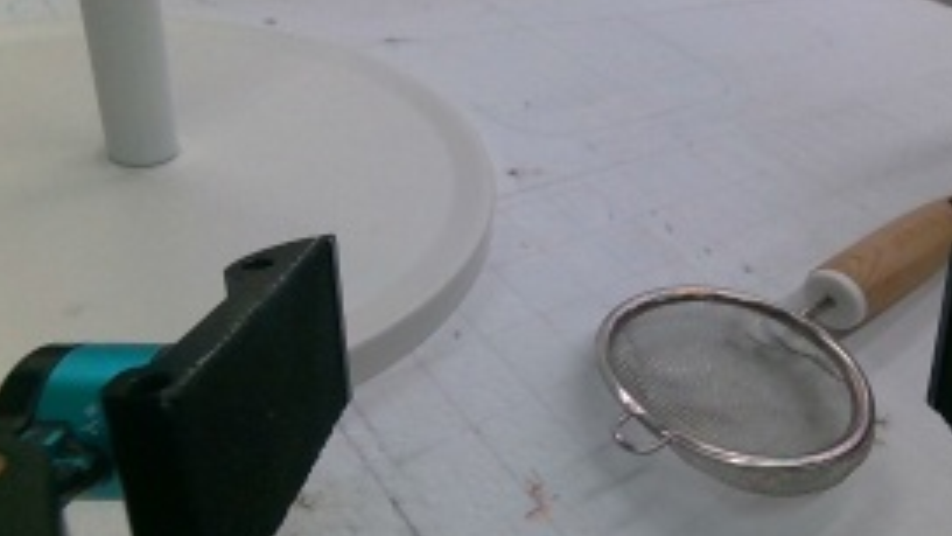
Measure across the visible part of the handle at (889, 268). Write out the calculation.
Actual span ~ 2.1 cm
Edge pixels: (868, 236), (905, 292)
Apparent span = sqrt((905 - 868)**2 + (292 - 236)**2) = 67 px
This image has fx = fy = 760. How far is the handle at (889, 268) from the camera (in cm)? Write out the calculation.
Depth = focal length * actual span / apparent span = 760 * 2.1 / 67 = 23.8 cm
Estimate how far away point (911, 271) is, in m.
0.249
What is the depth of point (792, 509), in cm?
18.0
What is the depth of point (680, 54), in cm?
41.4
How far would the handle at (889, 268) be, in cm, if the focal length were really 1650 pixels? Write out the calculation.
Depth = focal length * actual span / apparent span = 1650 * 2.1 / 67 = 51.7 cm
